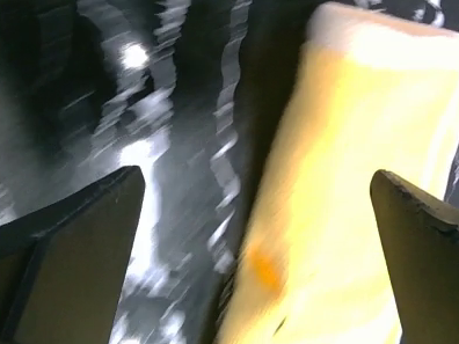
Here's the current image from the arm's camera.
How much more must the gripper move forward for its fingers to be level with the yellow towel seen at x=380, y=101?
Around 5cm forward.
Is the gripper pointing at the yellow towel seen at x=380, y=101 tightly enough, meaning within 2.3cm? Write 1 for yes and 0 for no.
0
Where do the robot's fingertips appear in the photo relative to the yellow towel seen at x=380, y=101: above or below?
The robot's fingertips appear below the yellow towel seen at x=380, y=101 in the photo.
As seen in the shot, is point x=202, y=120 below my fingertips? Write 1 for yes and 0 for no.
0.
